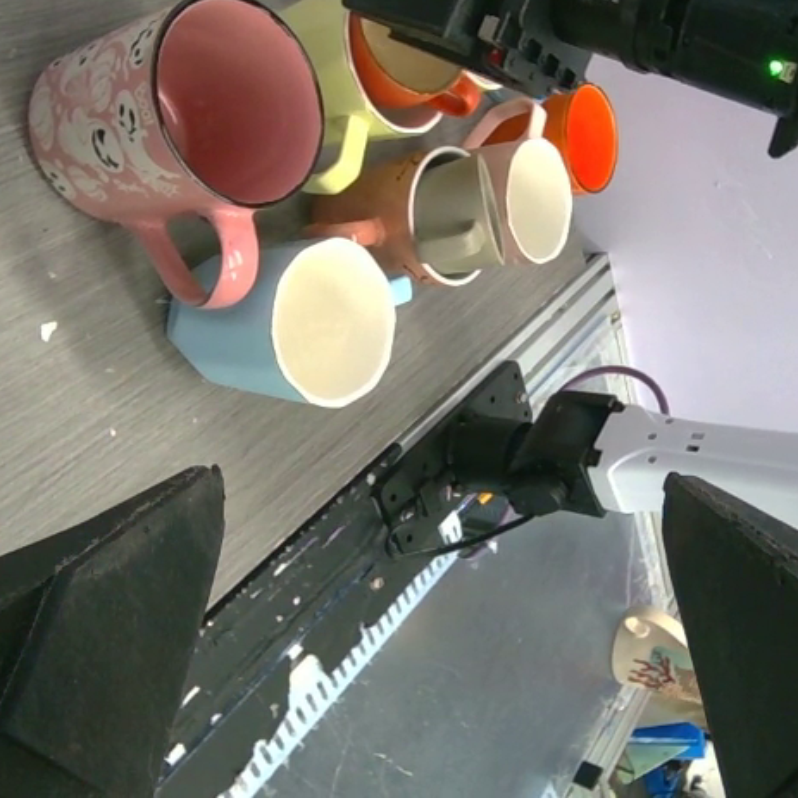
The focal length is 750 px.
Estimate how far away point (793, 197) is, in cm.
67.2
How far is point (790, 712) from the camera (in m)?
0.092
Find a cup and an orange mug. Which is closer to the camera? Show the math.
Cup: pixel (526, 164), depth: about 48.9 cm
Orange mug: pixel (409, 81), depth: about 37.4 cm
Comparison: 37.4 < 48.9
Closer to the camera: orange mug
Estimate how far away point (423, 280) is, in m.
0.447
